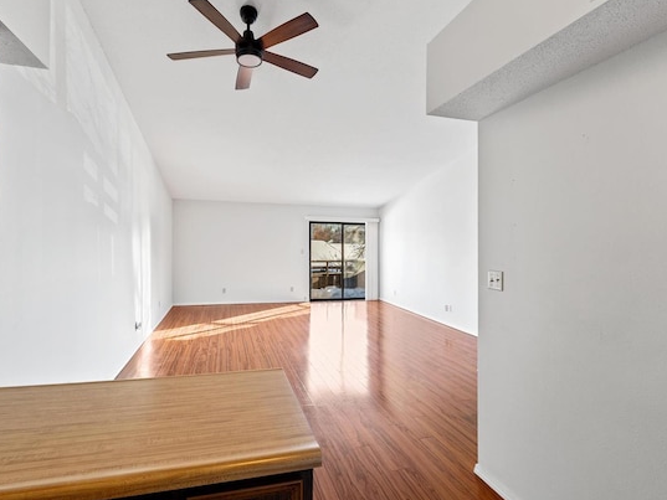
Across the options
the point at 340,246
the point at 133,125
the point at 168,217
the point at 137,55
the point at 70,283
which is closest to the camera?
the point at 70,283

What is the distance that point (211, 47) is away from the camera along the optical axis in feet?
8.64

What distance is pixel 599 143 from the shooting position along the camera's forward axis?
138 cm

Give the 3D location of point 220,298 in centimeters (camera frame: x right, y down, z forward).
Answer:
(-257, 109, 721)

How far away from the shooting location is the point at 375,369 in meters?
3.51

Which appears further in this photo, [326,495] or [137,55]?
[137,55]

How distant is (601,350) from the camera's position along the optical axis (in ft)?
4.50

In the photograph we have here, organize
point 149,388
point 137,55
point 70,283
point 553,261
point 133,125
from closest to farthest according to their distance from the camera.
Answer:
point 149,388, point 553,261, point 70,283, point 137,55, point 133,125

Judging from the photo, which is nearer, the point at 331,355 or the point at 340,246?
the point at 331,355

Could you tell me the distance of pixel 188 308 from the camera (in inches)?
262

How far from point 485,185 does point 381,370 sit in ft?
7.47

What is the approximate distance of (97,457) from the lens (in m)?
0.68

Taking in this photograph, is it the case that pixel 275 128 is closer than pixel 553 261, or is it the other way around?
pixel 553 261

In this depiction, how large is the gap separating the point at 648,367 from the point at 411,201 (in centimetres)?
573

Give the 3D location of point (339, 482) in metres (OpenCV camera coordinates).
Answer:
(0.03, 1.27, 1.81)

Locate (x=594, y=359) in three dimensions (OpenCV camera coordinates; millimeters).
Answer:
(1035, 437, 1395)

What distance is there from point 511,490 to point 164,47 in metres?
3.80

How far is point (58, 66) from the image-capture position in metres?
1.84

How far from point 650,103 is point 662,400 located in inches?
40.0

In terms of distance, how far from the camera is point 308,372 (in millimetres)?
3348

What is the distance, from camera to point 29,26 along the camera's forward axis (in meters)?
1.14

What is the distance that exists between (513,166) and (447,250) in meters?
4.02

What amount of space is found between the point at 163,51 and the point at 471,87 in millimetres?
2514
